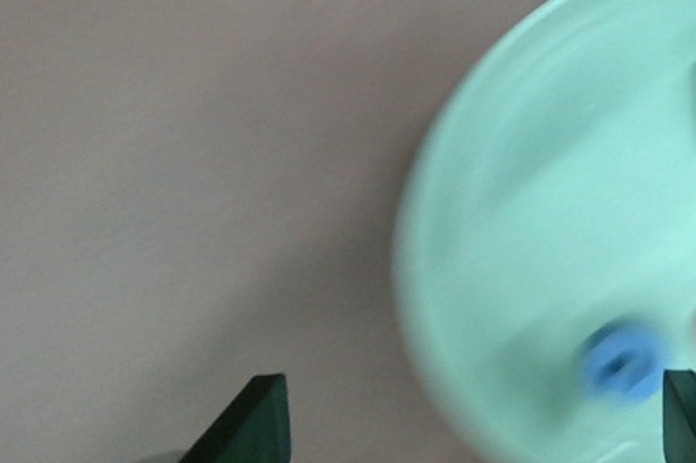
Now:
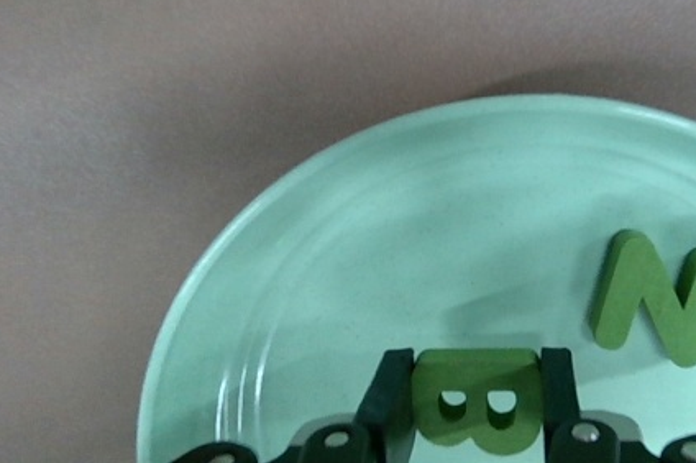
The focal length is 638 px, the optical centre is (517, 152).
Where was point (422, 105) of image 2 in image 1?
[526, 15]
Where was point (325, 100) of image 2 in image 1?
[455, 38]
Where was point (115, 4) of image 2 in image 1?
[278, 25]
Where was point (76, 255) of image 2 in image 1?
[312, 225]
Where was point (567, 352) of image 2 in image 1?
on the gripper
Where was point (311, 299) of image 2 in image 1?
[495, 191]
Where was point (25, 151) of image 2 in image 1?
[250, 161]
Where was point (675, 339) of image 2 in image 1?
out of view
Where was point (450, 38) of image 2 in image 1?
out of view
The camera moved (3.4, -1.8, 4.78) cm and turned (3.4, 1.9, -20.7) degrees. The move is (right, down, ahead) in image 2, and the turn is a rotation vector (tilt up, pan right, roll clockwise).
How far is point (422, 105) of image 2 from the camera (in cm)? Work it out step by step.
Match in image 1: (526, 15)
Lens distortion: small
Without the rotation = (526, 15) rotated by (-3.4, -1.9, 20.7) degrees = (546, 62)
Parallax in x = 546 − 422 = 124 px
Pixels from centre = 546 − 517 = 29 px
Depth = (focal length × move right − pixels from centre × move ahead) ÷ parallax = (638 × 3.4 − 29 × 4.78) ÷ 124 = (2169.2 − 138.62) ÷ 124 = 2030.58 ÷ 124 = 16.4 cm
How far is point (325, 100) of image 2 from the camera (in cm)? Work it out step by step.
Match in image 1: (455, 38)
Lens distortion: small
Without the rotation = (455, 38) rotated by (-3.4, -1.9, 20.7) degrees = (472, 57)
Parallax in x = 472 − 325 = 147 px
Pixels from centre = 472 − 517 = -45 px
Depth = (focal length × move right − pixels from centre × move ahead) ÷ parallax = (638 × 3.4 − (-45) × 4.78) ÷ 147 = (2169.2 − (-215.1)) ÷ 147 = 2384.3 ÷ 147 = 16.2 cm
